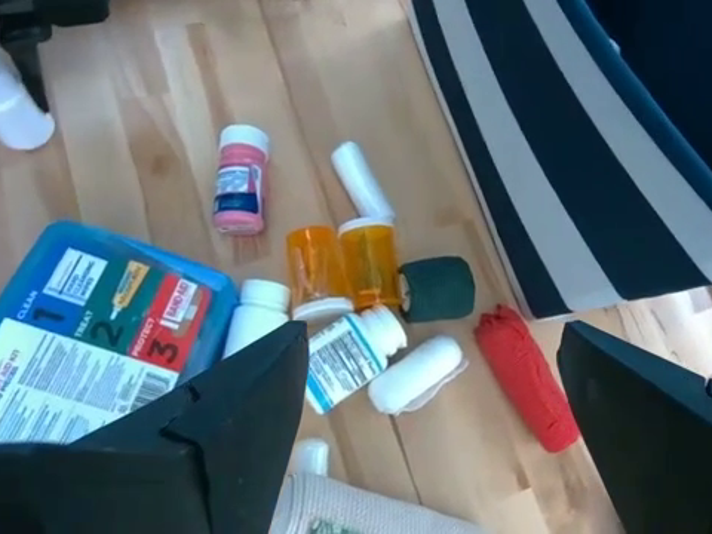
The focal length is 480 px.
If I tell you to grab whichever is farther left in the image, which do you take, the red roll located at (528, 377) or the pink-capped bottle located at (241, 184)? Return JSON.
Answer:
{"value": "the pink-capped bottle"}
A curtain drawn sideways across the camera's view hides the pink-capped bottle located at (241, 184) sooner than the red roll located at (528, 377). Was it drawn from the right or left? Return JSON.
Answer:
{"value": "left"}
